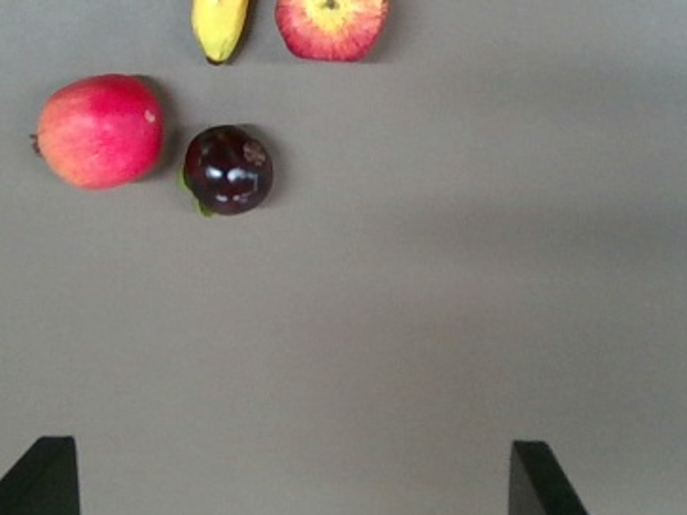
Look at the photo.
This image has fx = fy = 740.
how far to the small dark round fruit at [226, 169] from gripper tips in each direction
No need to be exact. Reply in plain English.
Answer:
You'd move 2 in left, 2 in up and 12 in forward.
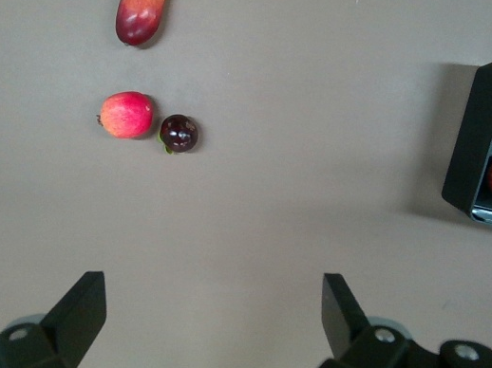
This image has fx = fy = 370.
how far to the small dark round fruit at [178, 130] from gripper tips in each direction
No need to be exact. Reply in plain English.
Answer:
You'd move 3 in left, 2 in up and 16 in forward.
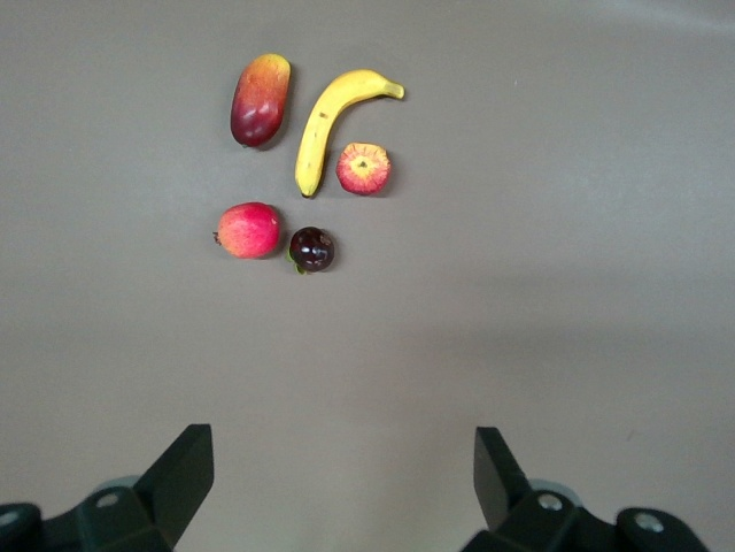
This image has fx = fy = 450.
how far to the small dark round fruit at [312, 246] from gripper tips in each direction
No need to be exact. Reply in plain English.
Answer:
You'd move 3 in left, 3 in up and 17 in forward.
